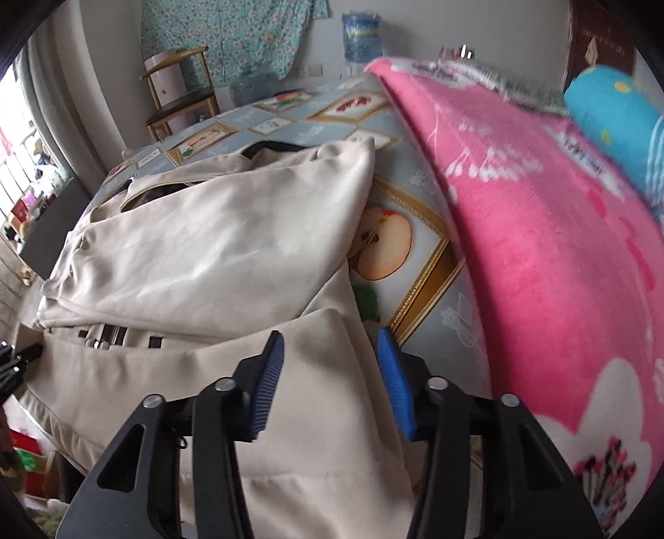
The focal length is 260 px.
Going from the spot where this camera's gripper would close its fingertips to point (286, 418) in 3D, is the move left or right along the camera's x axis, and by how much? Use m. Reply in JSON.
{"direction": "left", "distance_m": 0.025}

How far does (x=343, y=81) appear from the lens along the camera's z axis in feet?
1.53

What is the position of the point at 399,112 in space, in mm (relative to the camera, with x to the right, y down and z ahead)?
(111, -256, 334)

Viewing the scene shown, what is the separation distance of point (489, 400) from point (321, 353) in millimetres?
88

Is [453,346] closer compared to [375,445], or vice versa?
[375,445]

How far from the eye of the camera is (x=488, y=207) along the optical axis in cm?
20.2

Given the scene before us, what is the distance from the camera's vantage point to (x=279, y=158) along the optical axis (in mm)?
292

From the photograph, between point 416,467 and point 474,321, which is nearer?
point 416,467

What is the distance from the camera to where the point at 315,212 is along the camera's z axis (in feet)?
0.67

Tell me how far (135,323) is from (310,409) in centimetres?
15.9

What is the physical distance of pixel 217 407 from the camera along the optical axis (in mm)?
62

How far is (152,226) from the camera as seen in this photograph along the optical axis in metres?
0.24

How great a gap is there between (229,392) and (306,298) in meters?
0.09

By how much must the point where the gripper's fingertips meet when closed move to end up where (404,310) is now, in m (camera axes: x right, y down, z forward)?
(0.048, -0.013, 0.031)

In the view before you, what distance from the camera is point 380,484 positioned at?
8.9 cm

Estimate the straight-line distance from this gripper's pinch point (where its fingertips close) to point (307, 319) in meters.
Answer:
0.02

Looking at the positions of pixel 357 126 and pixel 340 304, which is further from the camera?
pixel 357 126

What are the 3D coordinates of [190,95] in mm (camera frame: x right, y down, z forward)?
(-804, -1038, 1049)

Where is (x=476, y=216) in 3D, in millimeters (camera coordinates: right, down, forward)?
(138, -55, 207)

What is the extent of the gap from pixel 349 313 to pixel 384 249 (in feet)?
0.20

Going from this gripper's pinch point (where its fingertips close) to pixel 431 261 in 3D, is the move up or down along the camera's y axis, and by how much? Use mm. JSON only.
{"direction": "up", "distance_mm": 46}

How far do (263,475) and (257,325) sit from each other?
9.4 cm

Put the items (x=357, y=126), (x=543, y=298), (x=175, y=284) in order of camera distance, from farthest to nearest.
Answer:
(x=357, y=126) > (x=175, y=284) > (x=543, y=298)

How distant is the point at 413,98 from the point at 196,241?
41.3 cm

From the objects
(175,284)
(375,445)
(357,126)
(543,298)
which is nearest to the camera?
(375,445)

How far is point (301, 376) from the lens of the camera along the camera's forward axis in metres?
0.13

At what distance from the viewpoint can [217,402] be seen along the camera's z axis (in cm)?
6.4
